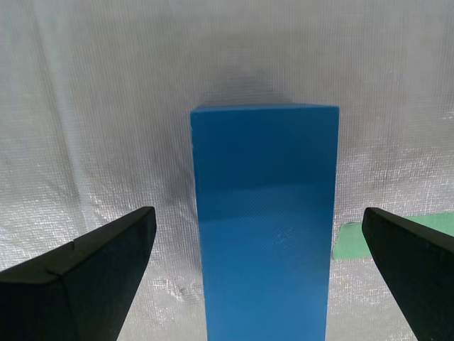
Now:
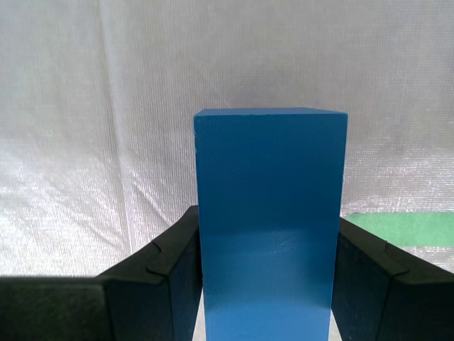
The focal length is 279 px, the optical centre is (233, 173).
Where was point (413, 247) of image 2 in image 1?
hidden
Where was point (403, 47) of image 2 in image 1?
[392, 39]
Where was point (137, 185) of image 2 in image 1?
[101, 213]
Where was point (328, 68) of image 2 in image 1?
[312, 65]
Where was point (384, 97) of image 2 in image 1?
[373, 95]
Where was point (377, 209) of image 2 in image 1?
hidden
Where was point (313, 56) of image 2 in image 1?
[294, 52]
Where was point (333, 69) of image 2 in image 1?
[317, 66]
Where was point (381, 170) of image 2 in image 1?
[375, 175]
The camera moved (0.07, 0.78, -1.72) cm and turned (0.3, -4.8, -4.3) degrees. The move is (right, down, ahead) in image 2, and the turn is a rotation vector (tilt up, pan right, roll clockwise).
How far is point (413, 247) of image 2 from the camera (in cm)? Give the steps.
Same point in image 1: hidden, so can't triangulate
Depth: about 14.4 cm
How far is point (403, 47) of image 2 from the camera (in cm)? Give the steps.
Same point in image 1: (392, 39)
Lens distortion: small
Without the rotation = (392, 39) rotated by (-0.3, 4.8, 4.3) degrees = (434, 47)
Parallax in x = 434 - 403 = 31 px
Pixels from centre = 434 - 233 = 201 px
Depth = (focal length * move right - pixels from centre * move ahead) / parallax = (279 * 0.07 - 201 * (-1.72)) / 31 = (19.53 - (-345.72)) / 31 = 365.25 / 31 = 11.8 cm
